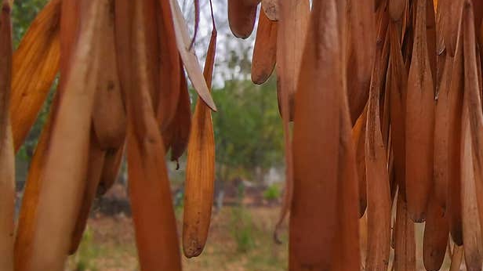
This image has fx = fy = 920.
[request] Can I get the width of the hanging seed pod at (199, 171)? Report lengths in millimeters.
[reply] roughly 5 mm
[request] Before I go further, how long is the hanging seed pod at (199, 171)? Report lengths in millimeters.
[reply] Around 43 mm, longest side.
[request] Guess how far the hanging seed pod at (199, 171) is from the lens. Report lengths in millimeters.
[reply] The camera is 174 mm from the hanging seed pod at (199, 171).
